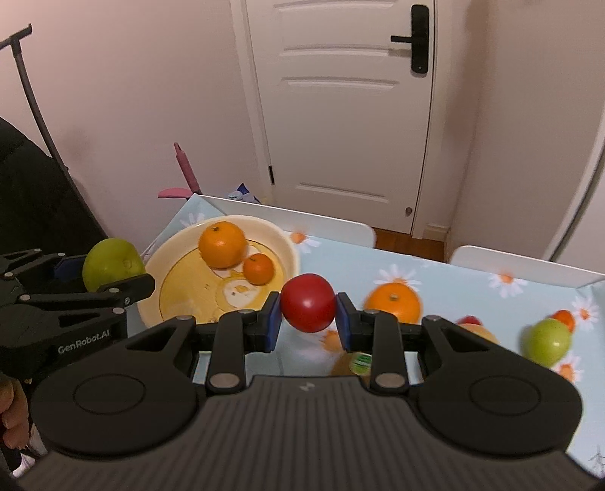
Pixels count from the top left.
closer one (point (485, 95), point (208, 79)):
Point (485, 95).
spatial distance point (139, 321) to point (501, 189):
80.9 cm.
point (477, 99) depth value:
85.3 cm.
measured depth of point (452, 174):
111.5 cm.
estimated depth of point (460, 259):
31.6 cm.
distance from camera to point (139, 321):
29.7 cm.
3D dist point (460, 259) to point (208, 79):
108.0 cm.
